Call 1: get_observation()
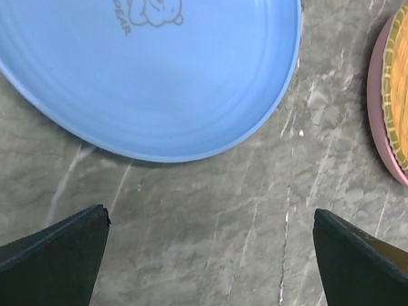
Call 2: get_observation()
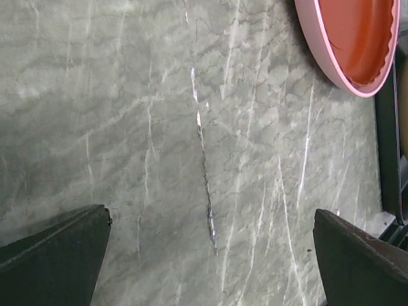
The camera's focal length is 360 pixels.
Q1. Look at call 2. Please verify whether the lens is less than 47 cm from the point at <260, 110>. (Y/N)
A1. Y

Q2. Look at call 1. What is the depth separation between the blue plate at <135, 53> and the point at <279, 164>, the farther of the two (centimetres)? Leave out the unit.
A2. 6.4

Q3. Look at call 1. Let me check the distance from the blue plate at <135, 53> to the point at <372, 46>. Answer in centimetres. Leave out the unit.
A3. 24.4

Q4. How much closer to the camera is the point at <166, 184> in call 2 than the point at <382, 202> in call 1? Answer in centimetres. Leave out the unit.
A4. 16.8

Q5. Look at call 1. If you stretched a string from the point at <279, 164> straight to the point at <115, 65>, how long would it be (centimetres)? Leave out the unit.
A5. 14.1

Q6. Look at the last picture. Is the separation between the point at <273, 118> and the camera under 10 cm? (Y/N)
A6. N

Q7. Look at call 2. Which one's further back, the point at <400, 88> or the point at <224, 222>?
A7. point at <400, 88>

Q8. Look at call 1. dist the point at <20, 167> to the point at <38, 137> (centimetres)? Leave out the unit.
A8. 1.7

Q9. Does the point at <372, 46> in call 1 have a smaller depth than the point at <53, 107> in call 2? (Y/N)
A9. N

